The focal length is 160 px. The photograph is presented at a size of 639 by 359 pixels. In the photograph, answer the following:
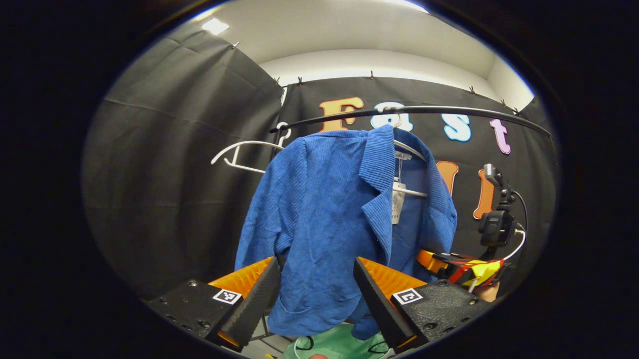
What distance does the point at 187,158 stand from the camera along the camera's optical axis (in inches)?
18.97

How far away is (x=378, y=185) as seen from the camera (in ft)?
0.73

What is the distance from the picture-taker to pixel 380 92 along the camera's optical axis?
81.3cm

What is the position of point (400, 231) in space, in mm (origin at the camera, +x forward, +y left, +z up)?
(257, -152, -111)

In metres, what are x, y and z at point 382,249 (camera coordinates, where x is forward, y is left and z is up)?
(0.219, -0.101, -0.128)

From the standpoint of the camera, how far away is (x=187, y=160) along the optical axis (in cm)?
48.4

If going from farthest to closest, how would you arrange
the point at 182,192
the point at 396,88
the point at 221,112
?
the point at 396,88 → the point at 221,112 → the point at 182,192

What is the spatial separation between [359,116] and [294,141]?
0.599 feet

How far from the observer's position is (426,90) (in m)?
0.69

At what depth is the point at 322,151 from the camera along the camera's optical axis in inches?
9.33

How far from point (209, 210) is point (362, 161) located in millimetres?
703

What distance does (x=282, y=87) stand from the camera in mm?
1095

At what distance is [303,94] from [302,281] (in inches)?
48.41

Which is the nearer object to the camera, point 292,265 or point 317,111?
point 292,265

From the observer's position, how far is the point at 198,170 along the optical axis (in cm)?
54.3

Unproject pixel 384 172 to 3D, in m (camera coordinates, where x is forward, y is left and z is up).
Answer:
(0.224, -0.096, 0.012)

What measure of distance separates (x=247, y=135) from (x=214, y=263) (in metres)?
0.82

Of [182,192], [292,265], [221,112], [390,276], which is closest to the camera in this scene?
[390,276]

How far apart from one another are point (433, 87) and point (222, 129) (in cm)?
130.1

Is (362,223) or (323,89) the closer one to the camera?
(362,223)

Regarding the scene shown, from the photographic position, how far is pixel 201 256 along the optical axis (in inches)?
20.25

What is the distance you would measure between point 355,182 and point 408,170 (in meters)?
0.13

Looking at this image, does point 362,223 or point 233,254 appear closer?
point 362,223
